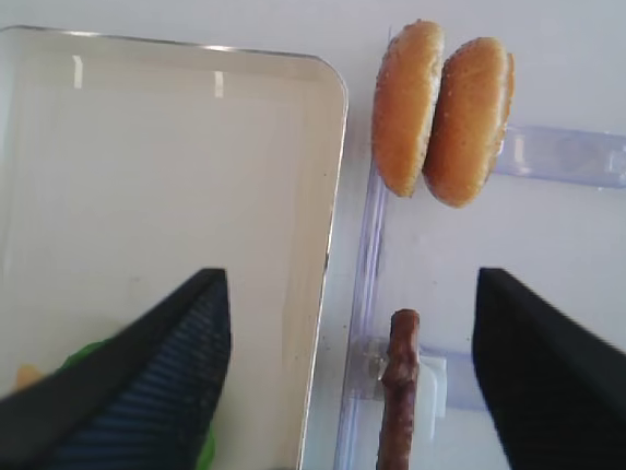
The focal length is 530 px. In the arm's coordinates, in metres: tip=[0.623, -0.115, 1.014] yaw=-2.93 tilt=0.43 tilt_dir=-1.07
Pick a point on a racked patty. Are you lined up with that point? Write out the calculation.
Racked patty: at (399, 397)
Where the gripper would land: (393, 243)
Gap right in the image ≈ 0.006 m
Gap up in the image ≈ -0.066 m
Image right, in the arm's axes = (cos(yaw), sin(yaw)) = (cos(-2.93), sin(-2.93)) = (-0.978, -0.210)
Image up, in the arm's axes = (-sin(yaw), cos(yaw)) = (0.210, -0.978)
Move = gap right * image right + gap up * image up = 0.006 * (-0.978, -0.210) + (-0.066) * (0.210, -0.978) = (-0.020, 0.063) m
Target = tip + move = (0.623, -0.115) + (-0.020, 0.063) = (0.603, -0.052) m
Distance to move = sqrt((-0.020)^2 + 0.063^2) = 0.066 m
Lined up (within 0.02 m)? 0.066 >= 0.02, so no
